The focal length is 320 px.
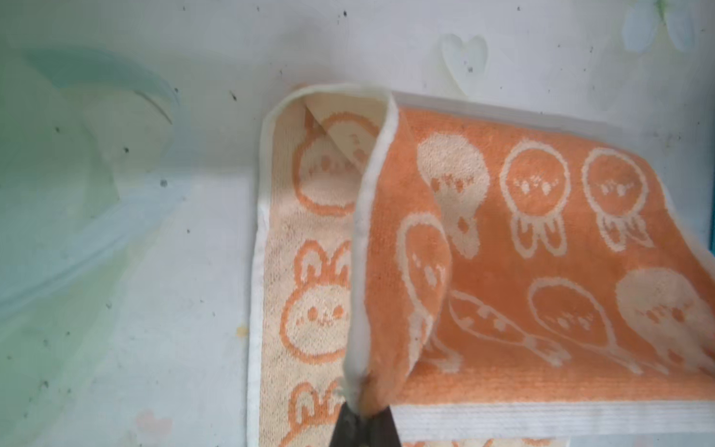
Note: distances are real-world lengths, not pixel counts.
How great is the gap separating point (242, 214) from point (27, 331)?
0.331 feet

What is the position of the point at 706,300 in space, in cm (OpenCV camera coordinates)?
(18.8, 3.9, 16.9)

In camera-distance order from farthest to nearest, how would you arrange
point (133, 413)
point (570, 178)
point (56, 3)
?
point (570, 178)
point (133, 413)
point (56, 3)

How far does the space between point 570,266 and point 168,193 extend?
0.729 feet

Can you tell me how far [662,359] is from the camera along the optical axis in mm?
148

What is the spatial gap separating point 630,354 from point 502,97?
0.498ft

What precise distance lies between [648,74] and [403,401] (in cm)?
30.9

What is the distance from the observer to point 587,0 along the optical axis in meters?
0.226

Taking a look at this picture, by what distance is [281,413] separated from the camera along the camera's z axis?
0.183 m

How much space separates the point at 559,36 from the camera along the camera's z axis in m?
0.221

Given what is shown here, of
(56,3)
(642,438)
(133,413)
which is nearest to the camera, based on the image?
(56,3)

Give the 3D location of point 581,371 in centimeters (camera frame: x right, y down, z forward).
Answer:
(8.9, 5.5, 12.5)

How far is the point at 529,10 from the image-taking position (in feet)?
0.695

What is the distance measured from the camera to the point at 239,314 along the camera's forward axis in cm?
17.1

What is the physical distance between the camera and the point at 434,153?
0.182 meters

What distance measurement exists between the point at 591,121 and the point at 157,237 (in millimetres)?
291

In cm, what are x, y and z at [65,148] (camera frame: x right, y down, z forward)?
(-12.4, -3.0, 14.3)

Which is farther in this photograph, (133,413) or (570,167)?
(570,167)

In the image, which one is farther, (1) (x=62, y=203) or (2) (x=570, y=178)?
(2) (x=570, y=178)

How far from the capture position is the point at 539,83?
22.0 centimetres

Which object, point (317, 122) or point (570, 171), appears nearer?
point (317, 122)

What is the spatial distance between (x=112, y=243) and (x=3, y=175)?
4.5cm

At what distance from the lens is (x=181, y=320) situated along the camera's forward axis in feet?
0.532
